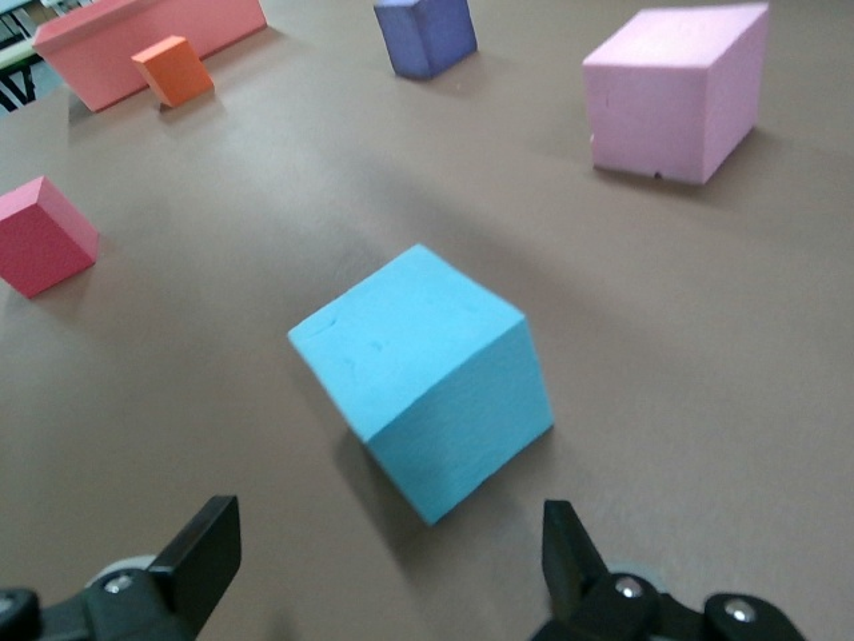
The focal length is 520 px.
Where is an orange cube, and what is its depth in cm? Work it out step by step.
Position in the image: (170, 66)
Opposite edges: (149, 85), (198, 58)
Size in the image = sqrt((198 - 149)**2 + (85 - 58)**2) = 56 px
Actual size ~ 7.3 cm
Distance = focal length * actual size / size in the image = 520 * 7.3 / 56 = 67.8 cm
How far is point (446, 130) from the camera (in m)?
0.400
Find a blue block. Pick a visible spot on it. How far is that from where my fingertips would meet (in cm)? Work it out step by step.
Where the fingertips would meet: at (396, 510), depth ~ 16.4 cm
Blue block: at (429, 34), depth ~ 45.5 cm
Forward = object depth - fingertip depth = 45.5 - 16.4 = 29.1 cm
Right of the fingertips ~ 1.0 cm
Down from the fingertips ~ -31.5 cm
Total distance = sqrt(forward**2 + right**2 + down**2) = sqrt(29.1**2 + 1.0**2 + (-31.5)**2) = 42.9 cm
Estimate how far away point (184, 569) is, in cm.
11.6
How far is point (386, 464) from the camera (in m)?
0.154
